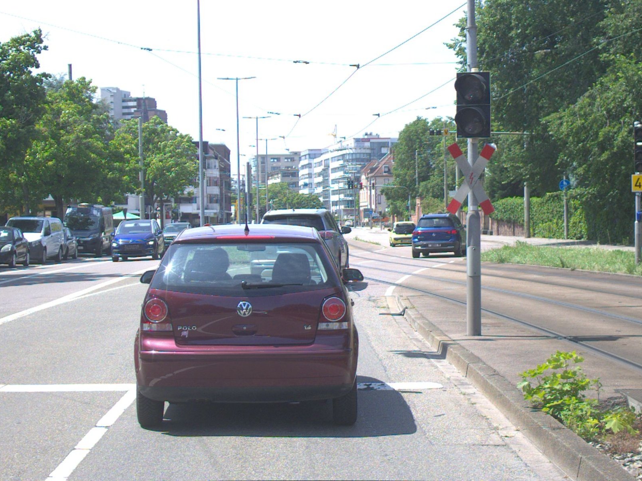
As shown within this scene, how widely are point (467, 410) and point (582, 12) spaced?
4963 cm

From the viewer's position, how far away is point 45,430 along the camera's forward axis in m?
9.85

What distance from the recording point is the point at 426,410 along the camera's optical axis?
36.3ft

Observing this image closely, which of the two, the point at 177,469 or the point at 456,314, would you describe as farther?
the point at 456,314

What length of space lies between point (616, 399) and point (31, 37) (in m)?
50.9

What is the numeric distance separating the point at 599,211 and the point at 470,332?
50889 mm

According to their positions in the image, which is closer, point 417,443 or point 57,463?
point 57,463

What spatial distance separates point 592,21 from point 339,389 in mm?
50189

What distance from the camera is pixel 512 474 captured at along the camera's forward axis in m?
8.30

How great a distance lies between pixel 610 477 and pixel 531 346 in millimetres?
7257

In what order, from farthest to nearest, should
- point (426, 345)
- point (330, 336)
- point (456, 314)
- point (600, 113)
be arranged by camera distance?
point (600, 113) → point (456, 314) → point (426, 345) → point (330, 336)

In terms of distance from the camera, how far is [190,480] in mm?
8101

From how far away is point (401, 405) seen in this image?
37.3 ft

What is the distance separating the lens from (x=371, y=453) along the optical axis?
905 cm

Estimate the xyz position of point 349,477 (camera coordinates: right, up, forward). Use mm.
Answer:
(170, -1421, 8304)

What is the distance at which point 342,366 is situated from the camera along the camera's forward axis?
30.1ft

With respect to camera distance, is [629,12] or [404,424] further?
[629,12]

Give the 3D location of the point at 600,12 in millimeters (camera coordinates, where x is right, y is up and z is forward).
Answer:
(11636, 9457, 57314)

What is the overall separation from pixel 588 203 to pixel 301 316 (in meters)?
61.0

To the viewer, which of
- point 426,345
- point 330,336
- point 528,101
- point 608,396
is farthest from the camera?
point 528,101

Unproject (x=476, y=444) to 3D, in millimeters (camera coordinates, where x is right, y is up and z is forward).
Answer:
(1063, -1393, 9450)

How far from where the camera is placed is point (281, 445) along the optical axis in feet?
30.6

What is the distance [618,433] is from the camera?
862 centimetres
